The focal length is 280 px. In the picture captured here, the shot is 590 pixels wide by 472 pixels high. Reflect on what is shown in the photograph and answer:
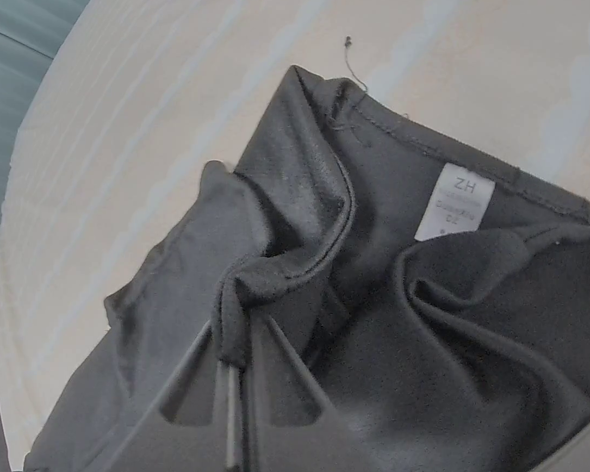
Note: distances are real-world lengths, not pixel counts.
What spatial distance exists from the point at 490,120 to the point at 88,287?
0.314 meters

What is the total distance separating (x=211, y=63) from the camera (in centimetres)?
18.2

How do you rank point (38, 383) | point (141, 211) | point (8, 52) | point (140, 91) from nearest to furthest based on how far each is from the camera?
point (141, 211) < point (140, 91) < point (38, 383) < point (8, 52)

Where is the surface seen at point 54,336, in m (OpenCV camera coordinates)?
(-0.271, 0.137, 0.257)

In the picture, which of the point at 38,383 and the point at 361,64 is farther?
the point at 38,383

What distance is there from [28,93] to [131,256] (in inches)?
63.72

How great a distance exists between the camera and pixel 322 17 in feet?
0.459

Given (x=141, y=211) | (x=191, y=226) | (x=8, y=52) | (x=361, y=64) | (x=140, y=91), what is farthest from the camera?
(x=8, y=52)

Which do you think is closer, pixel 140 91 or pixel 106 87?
pixel 140 91

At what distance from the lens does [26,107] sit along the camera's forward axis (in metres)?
0.971

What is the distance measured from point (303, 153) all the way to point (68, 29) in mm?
1571

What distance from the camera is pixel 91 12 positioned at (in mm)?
502

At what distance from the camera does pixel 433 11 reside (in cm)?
11.0

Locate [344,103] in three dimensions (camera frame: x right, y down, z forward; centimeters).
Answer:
(2.6, -6.2, 12.6)

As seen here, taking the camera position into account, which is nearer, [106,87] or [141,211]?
[141,211]

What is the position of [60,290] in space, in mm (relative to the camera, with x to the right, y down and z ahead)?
(-263, 78, 259)

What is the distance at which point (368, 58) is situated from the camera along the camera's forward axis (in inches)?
4.96

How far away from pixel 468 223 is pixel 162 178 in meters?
0.188

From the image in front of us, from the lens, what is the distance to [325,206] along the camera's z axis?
0.388 ft

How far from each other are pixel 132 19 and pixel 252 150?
37.9cm

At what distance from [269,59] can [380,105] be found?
84mm

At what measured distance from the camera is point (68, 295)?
0.809 ft

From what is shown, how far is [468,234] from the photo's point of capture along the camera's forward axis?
9.6cm
